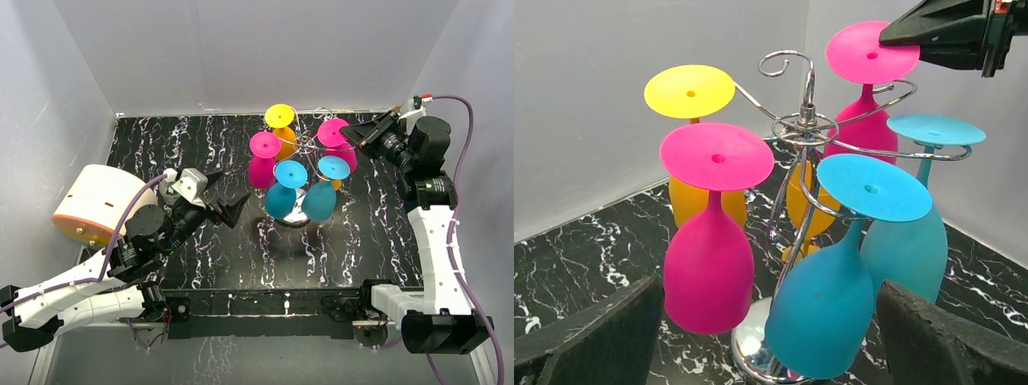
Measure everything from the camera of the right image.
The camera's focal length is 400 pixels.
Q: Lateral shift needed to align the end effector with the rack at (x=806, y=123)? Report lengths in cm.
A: right by 2.7 centimeters
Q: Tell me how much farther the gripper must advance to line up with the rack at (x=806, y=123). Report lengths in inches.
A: 7.7 inches
